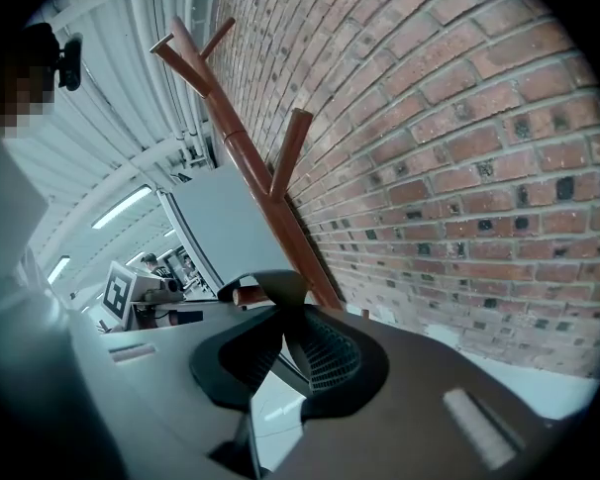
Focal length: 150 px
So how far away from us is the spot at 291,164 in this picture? Estimated at 13.5 cm.
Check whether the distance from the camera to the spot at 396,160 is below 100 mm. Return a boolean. False
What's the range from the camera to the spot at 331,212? That's 62.9 cm.
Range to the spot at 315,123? I'd estimate 41.4 cm.
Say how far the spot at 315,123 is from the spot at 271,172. About 50.0 cm, straight-line.
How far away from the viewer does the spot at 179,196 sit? About 56.4 cm from the camera.
